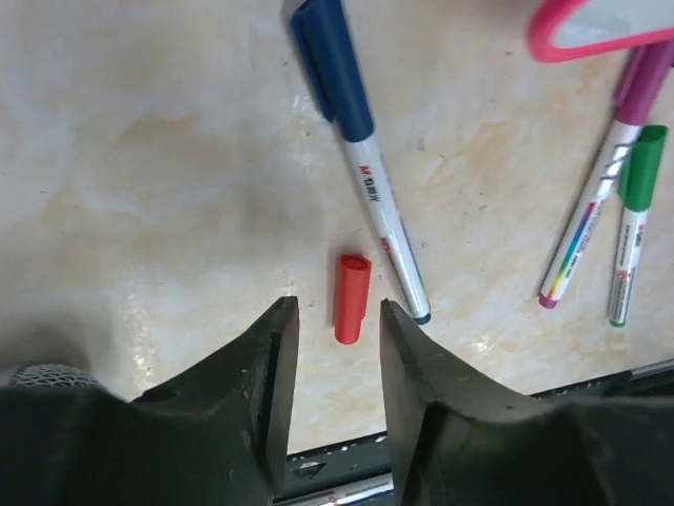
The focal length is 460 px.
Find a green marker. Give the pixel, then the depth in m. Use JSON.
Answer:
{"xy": [634, 226], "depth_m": 0.222}

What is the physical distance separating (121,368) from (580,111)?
0.659ft

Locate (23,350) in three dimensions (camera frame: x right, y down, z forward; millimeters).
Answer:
(-104, 32, 148)

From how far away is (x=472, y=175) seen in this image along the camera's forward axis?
17.5 cm

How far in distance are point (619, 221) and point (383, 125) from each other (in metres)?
0.155

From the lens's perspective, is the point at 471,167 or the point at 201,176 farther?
the point at 471,167

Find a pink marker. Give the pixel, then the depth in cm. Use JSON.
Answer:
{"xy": [609, 158], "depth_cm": 18.8}

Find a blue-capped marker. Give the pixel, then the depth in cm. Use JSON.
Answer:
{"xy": [359, 148], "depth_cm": 13.9}

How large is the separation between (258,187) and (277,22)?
0.158 ft

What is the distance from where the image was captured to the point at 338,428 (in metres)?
0.248

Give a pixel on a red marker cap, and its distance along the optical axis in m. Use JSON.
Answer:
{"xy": [351, 298], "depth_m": 0.178}

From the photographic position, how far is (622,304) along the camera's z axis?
266 millimetres

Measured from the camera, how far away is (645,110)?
6.85 inches

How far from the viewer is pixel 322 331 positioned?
0.196 meters

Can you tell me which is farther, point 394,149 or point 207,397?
point 394,149

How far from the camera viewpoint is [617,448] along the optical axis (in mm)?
33

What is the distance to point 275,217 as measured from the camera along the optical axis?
0.154 meters

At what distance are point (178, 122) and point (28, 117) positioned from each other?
0.116ft

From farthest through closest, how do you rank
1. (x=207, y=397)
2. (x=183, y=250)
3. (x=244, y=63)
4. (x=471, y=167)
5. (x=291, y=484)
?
(x=291, y=484) > (x=471, y=167) > (x=183, y=250) > (x=244, y=63) > (x=207, y=397)

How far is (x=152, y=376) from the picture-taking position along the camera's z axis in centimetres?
17.6

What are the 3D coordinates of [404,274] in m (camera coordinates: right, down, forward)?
(0.027, 0.008, 0.180)
